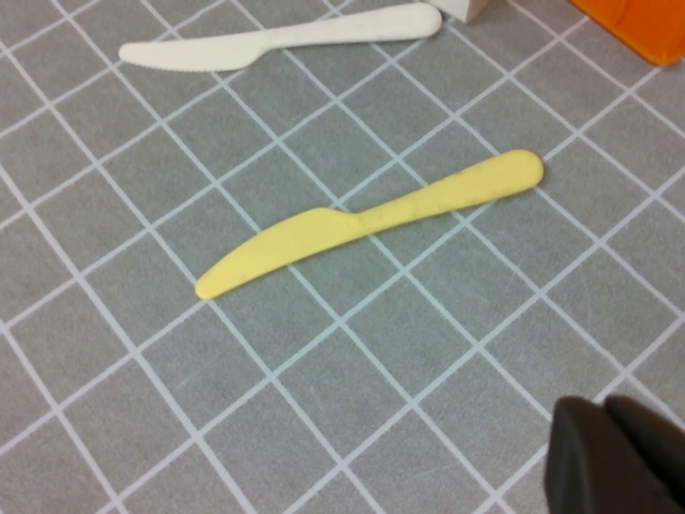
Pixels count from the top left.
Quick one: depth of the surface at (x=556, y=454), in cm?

11.4 centimeters

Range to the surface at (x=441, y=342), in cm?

29.3 centimeters

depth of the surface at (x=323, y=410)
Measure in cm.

28.2 centimeters

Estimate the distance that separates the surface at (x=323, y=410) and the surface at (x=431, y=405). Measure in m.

0.047 meters

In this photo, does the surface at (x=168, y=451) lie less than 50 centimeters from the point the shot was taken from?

yes

